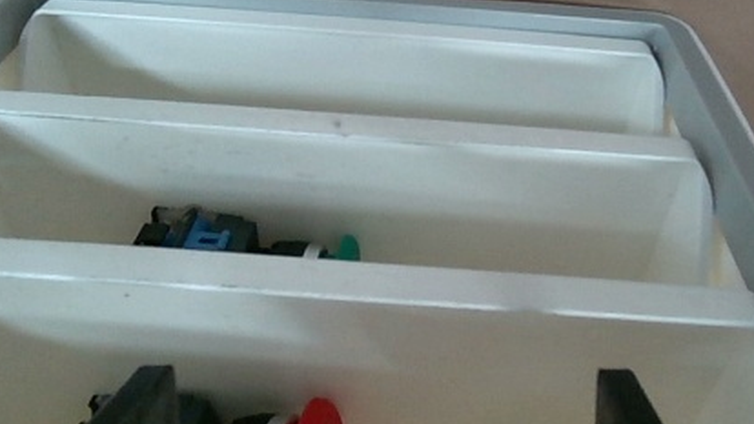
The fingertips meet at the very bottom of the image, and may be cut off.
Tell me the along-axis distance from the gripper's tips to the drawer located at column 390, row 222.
Around 9.7 cm to go.
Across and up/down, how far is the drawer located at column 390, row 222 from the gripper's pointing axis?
The gripper should go 0.6 cm to the left and 2.4 cm up.
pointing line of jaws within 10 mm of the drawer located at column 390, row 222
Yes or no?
No.
